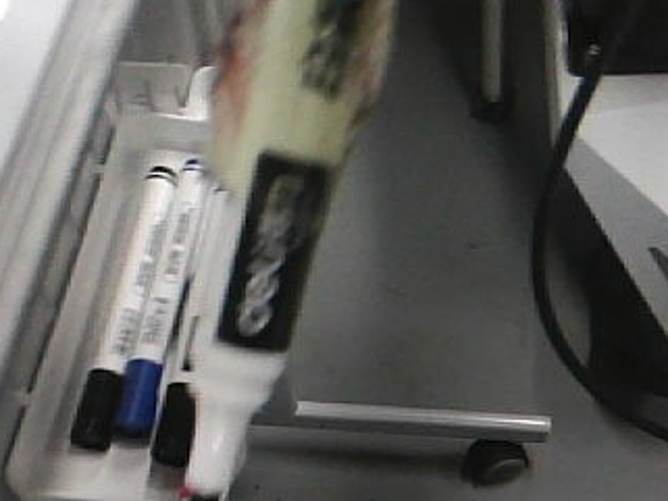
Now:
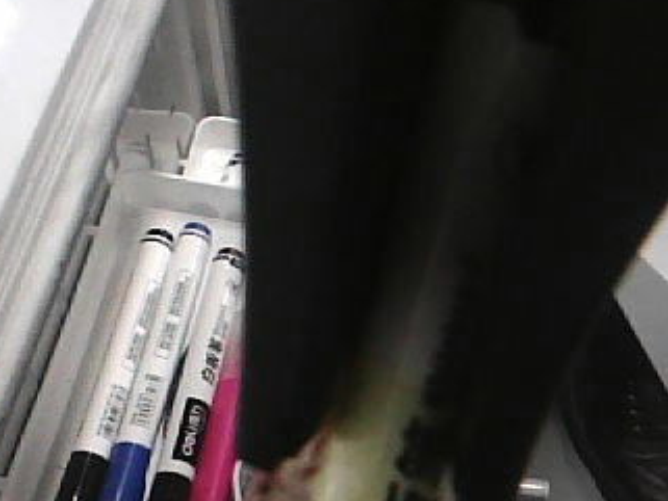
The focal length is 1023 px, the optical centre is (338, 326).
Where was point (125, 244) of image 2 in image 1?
[130, 182]
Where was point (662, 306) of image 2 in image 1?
[631, 211]
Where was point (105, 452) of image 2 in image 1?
[120, 368]
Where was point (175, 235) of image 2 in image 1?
[177, 171]
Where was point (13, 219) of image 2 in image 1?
[28, 131]
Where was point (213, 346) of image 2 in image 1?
hidden
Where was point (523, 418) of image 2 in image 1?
moved
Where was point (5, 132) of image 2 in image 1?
[16, 55]
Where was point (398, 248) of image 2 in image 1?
moved
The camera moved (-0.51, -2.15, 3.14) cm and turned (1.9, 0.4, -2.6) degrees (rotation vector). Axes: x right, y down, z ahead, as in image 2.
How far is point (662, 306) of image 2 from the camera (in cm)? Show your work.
Match in image 1: (631, 211)
Lens distortion: small
Without the rotation = (631, 211) rotated by (-1.9, -0.4, 2.6) degrees = (627, 259)
Parallax in y = 259 - 306 = -47 px
Pixels from centre = 259 - 326 = -67 px
Depth = (focal length * move down - pixels from centre * move ahead) / parallax = (1023 * (-2.15) - (-67) * 3.14) / (-47) = (-2199.45 - (-210.38)) / (-47) = -1989.07 / (-47) = 42.3 cm
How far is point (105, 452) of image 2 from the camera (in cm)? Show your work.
Match in image 1: (120, 368)
Lens distortion: small
Without the rotation = (120, 368) rotated by (-1.9, -0.4, 2.6) degrees = (110, 392)
Parallax in y = 392 - 452 = -60 px
Pixels from centre = 392 - 326 = 66 px
Depth = (focal length * move down - pixels from centre * move ahead) / parallax = (1023 * (-2.15) - 66 * 3.14) / (-60) = (-2199.45 - 207.24) / (-60) = -2406.69 / (-60) = 40.1 cm
